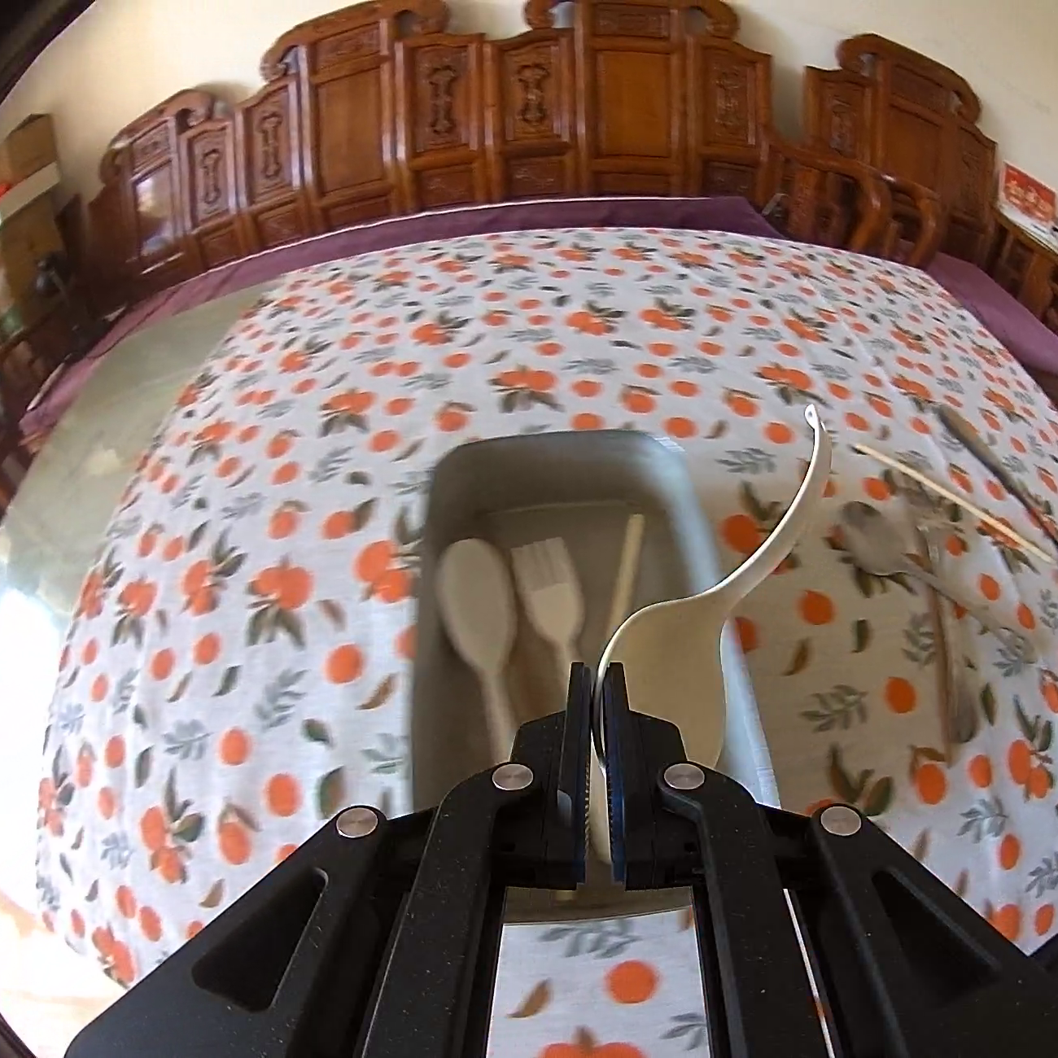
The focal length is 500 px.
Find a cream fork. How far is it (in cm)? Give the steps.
Location: (541, 567)
Opposite edges: (530, 624), (583, 606)
Apparent size = √((583 - 530)² + (624 - 606)²) = 56 px
True size ≈ 2.6 cm
Depth = focal length × true size / apparent size = 500 × 2.6 / 56 = 23.2 cm
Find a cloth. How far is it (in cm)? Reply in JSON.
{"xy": [229, 699], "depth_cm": 20.9}
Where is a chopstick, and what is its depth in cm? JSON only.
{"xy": [989, 519], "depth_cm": 28.4}
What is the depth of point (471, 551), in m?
0.24
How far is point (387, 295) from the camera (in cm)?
45.2
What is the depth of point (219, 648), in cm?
22.6
